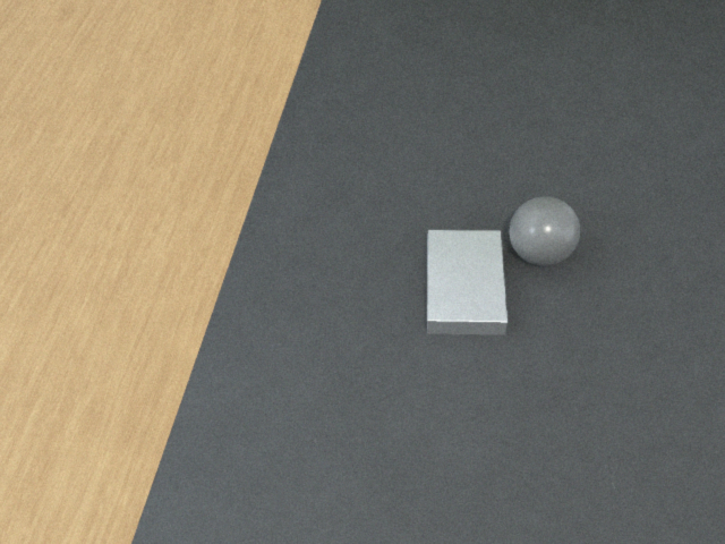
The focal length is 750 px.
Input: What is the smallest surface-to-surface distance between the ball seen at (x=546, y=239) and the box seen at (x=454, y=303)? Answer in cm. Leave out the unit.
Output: 0.8
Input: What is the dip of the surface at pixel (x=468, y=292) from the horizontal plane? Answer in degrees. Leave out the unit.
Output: 0
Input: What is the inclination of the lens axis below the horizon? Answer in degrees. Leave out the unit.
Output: 54
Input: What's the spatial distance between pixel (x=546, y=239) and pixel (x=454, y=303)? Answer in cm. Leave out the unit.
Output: 10.3
